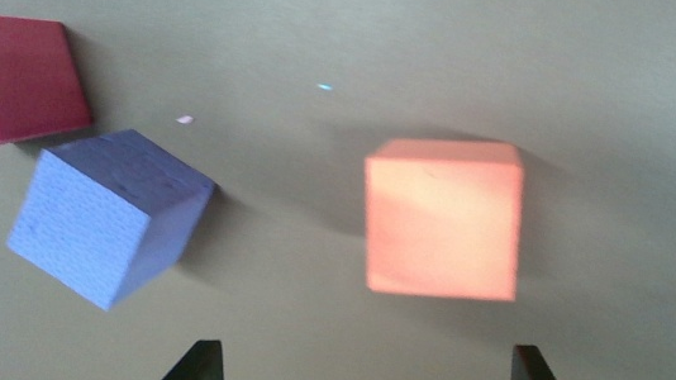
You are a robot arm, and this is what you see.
**Question:** Exercise: find the lateral displacement from the fingertips to the pink block at (36,93). A rough figure will do.
**Answer:** left by 176 mm

**Question:** Before grasping the purple block at (112,209), what lateral and vertical alignment move is needed? A rough figure will do.
**Answer:** left by 122 mm, up by 45 mm

**Question:** left or right for the orange block at (443,198)
**Answer:** right

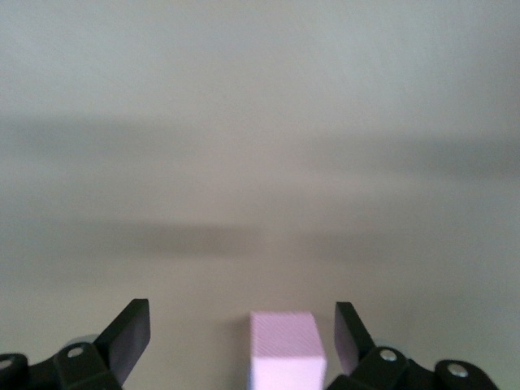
**Question:** Exercise: find the lateral displacement from the fingertips to the pink block at (288,353). A rough figure will do.
**Answer:** right by 31 mm

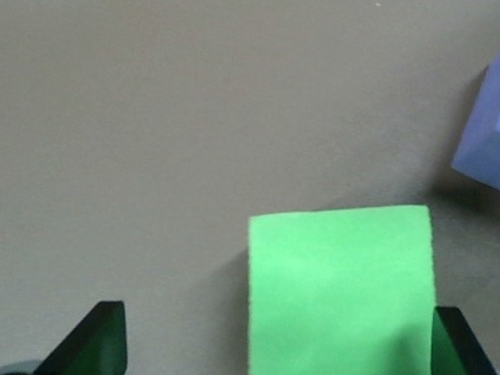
**Question:** Exercise: find the lateral displacement from the fingertips to the green block at (342,290). A rough figure will do.
**Answer:** right by 20 mm

